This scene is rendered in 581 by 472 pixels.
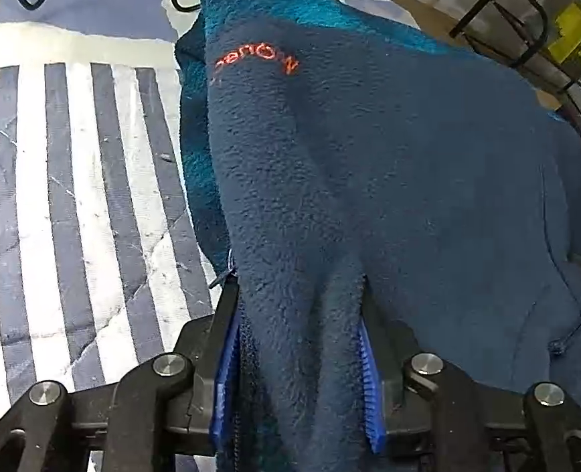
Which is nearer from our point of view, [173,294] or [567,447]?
[567,447]

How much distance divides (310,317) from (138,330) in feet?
0.235

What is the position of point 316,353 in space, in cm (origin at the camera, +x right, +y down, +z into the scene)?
(0.6, 2.9, 9.8)

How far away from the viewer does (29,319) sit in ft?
0.393

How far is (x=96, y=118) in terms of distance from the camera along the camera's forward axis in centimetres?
16.8

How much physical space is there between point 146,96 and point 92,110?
31mm

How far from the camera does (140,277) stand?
0.149 meters

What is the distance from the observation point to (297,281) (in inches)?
4.10

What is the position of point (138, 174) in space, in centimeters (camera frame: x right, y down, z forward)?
(-6.6, -2.5, 16.8)

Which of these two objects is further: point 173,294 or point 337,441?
point 173,294

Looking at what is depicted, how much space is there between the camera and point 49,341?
121 mm

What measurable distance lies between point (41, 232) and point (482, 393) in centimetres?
15.0

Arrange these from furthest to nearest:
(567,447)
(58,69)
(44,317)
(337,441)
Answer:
(58,69) > (44,317) > (337,441) > (567,447)

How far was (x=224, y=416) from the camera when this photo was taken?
7.5 cm

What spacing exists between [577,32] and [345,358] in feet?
6.736

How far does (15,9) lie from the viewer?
16.8cm

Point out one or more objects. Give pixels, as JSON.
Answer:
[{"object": "orange embroidered logo", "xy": [264, 50]}, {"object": "dark navy fleece jacket", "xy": [377, 175]}]

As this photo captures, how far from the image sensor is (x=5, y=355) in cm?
10.9
